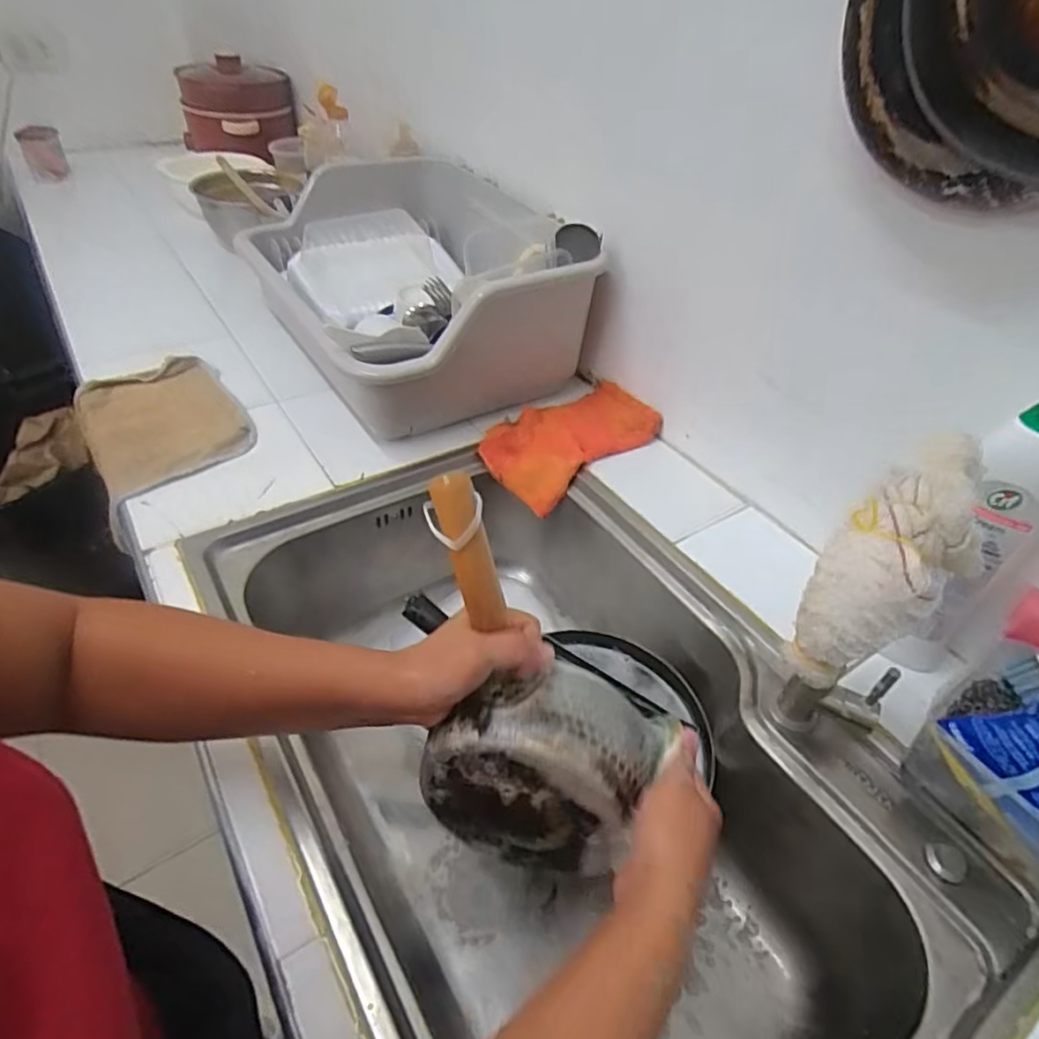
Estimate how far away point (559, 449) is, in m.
0.774
